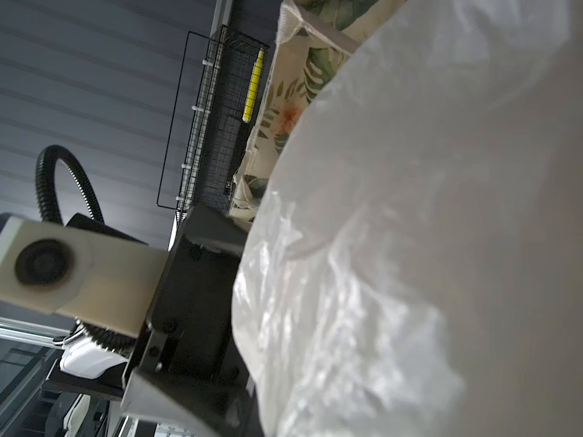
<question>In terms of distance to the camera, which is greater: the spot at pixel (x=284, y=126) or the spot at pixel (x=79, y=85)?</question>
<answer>the spot at pixel (x=79, y=85)</answer>
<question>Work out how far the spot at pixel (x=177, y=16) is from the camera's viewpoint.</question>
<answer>60.4 cm</answer>
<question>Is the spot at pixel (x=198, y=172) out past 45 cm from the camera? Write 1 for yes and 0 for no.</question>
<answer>1</answer>
